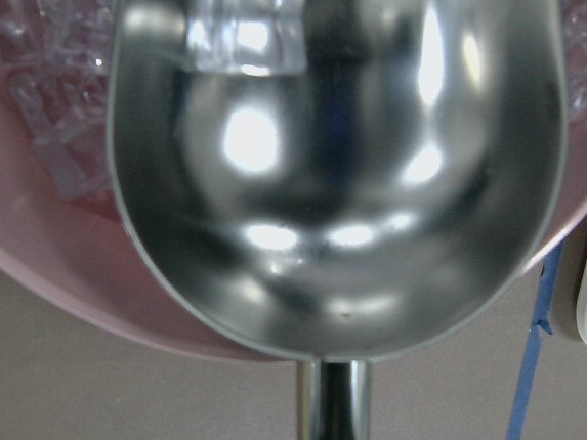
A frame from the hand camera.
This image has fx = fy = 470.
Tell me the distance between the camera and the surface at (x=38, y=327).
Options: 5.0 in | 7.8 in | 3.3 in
7.8 in
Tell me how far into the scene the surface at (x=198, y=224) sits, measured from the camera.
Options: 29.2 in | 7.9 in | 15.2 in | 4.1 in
4.1 in
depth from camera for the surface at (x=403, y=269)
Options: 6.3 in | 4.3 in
4.3 in
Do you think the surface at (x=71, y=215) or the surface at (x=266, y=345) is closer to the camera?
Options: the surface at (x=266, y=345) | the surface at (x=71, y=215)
the surface at (x=266, y=345)
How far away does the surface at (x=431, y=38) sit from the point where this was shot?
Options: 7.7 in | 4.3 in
4.3 in
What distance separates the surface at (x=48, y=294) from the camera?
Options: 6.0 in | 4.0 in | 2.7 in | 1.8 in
4.0 in
